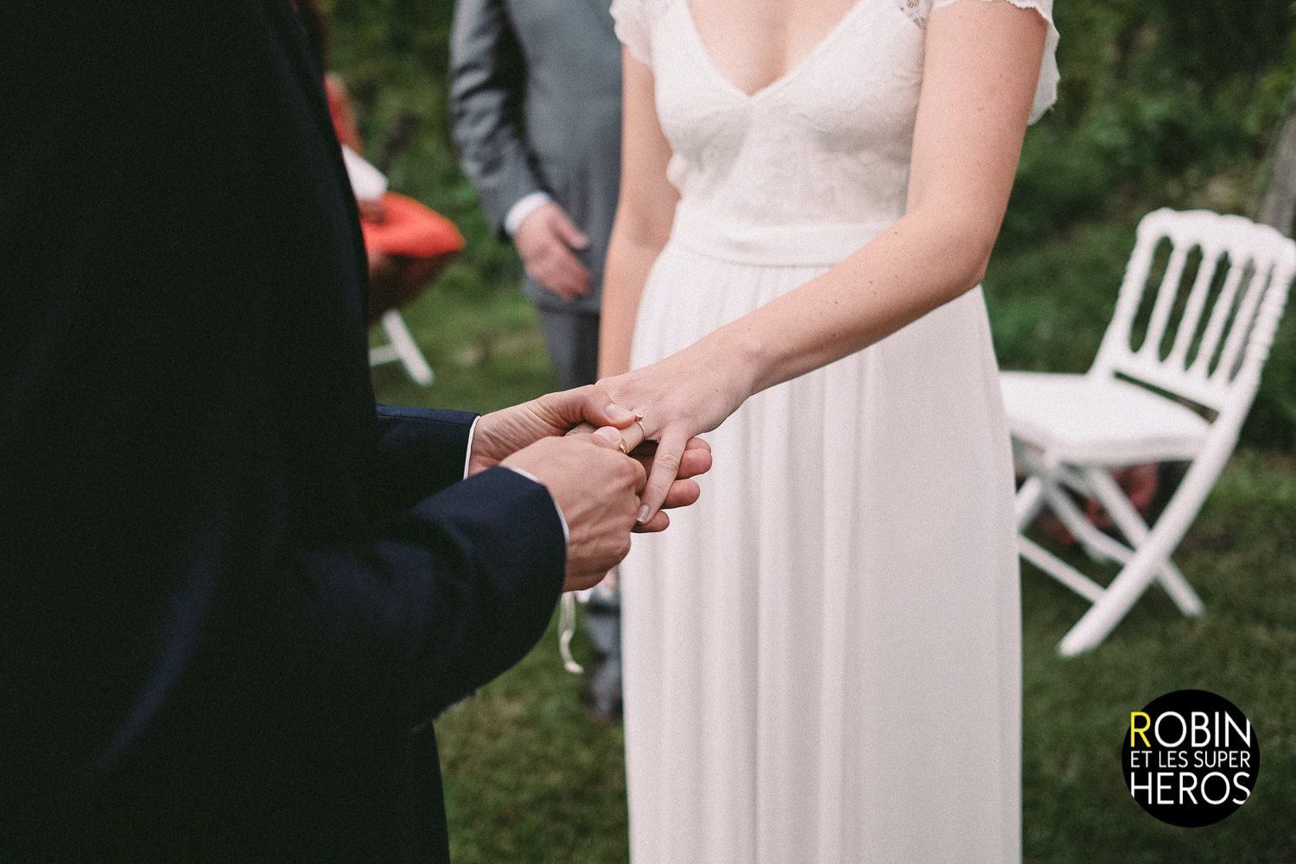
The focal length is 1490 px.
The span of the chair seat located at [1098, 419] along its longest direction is 0.38 m.
